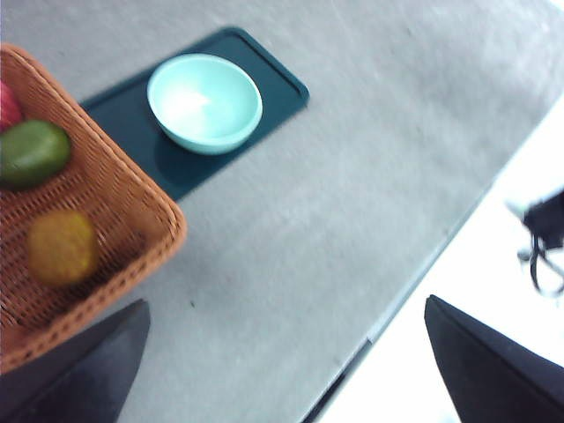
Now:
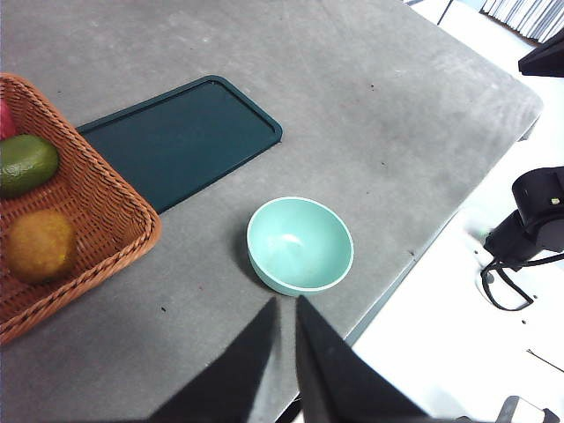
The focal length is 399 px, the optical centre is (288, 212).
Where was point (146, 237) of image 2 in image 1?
[172, 238]
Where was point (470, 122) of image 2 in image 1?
[515, 73]
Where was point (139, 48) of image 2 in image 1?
out of view
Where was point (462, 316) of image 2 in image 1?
[495, 302]
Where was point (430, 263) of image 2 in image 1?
[465, 244]
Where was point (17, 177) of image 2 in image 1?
[27, 171]
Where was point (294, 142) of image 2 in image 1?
[322, 106]
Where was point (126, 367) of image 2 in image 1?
[159, 367]
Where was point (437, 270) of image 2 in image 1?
[472, 251]
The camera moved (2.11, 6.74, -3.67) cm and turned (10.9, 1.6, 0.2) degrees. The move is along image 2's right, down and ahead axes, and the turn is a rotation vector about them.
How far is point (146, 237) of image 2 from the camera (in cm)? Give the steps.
Match in image 1: (172, 238)
Lens distortion: small
Without the rotation = (172, 238) rotated by (-10.9, -1.6, -0.2) degrees = (156, 317)
Shift in y = 317 − 237 = 80 px
Pixels from centre = 317 − 212 = 105 px
Depth = (focal length × move down − pixels from centre × move ahead) / shift = (399 × 6.74 − 105 × (-3.67)) / 80 = (2689.26 − (-385.35)) / 80 = 3074.61 / 80 = 38.4 cm
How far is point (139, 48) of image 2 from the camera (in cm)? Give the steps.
Match in image 1: out of view, so can't triangulate
Depth ≈ 64.6 cm
